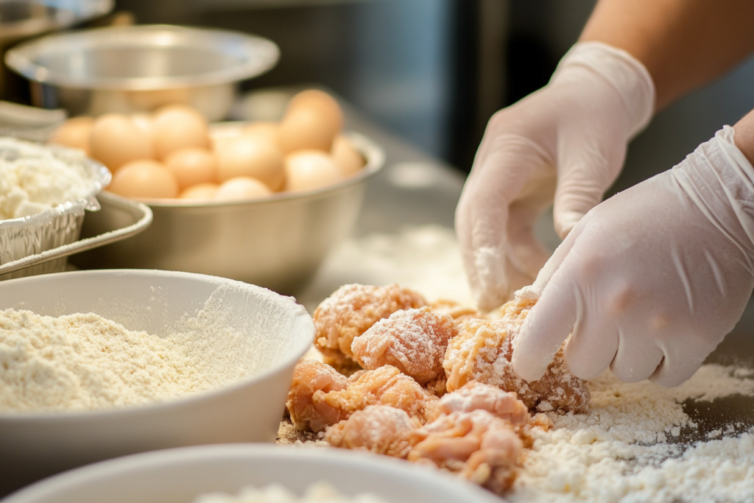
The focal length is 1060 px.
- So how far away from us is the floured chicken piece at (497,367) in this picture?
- 0.617 m.
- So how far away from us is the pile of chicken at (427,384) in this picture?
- 0.641 m.
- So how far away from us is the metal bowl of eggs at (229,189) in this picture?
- 0.772 m.
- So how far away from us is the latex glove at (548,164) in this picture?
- 0.753 m.
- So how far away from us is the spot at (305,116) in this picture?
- 0.885 m.
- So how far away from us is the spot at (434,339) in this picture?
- 0.641 m.
